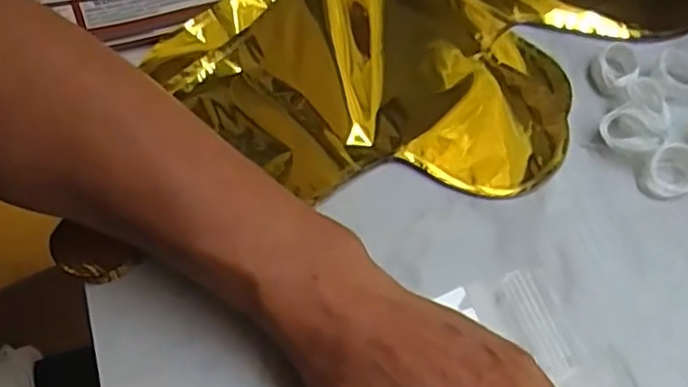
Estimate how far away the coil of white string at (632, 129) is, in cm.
37.1
